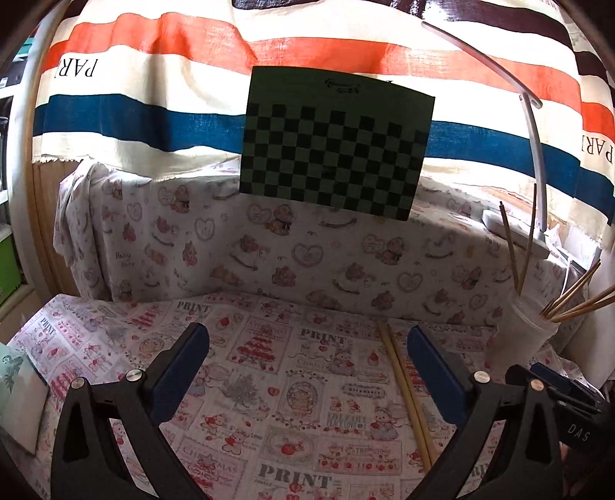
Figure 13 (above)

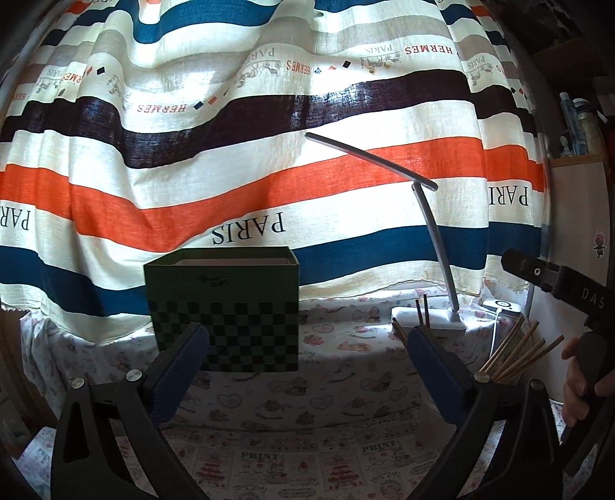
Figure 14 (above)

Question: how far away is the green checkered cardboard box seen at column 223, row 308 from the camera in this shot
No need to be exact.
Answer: Somewhere near 23 centimeters.

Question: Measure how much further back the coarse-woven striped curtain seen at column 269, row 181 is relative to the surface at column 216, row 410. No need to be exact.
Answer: 10 centimeters.

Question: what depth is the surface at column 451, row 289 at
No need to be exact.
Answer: It's roughly 33 centimeters from the lens.

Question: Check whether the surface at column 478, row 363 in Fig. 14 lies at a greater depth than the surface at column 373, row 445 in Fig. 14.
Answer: Yes.

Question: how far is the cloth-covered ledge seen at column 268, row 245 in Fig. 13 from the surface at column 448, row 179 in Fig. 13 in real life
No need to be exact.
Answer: I get 30 centimeters.

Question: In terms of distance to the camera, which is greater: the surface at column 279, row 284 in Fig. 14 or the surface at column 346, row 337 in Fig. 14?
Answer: The surface at column 346, row 337 in Fig. 14 is farther.

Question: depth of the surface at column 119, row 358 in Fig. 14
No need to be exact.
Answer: Roughly 24 centimeters.

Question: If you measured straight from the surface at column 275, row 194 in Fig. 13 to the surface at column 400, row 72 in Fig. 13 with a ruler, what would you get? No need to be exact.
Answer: roughly 30 centimeters

